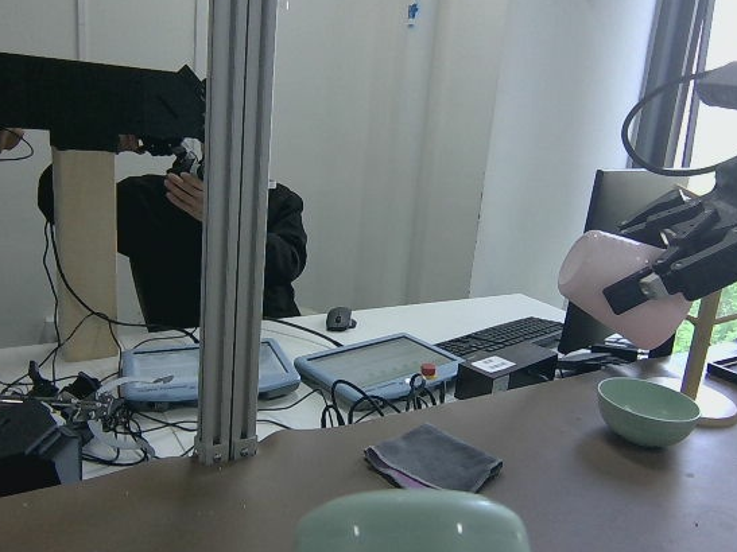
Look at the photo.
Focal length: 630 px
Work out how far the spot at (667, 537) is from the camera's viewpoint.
Its depth is about 0.657 metres.

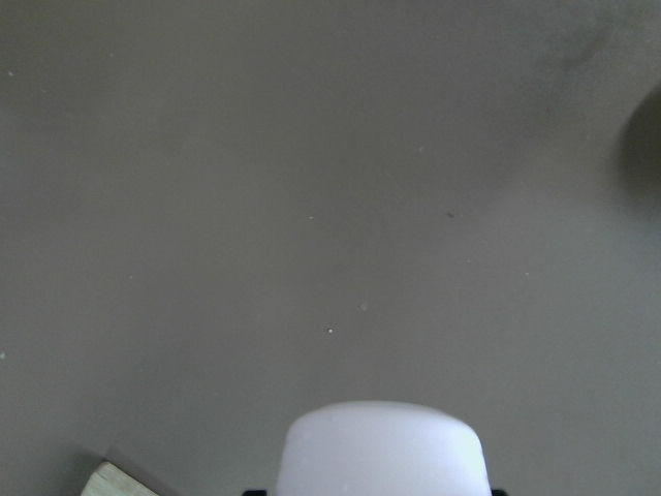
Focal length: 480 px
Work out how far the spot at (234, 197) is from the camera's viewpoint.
Its depth is about 0.357 metres.

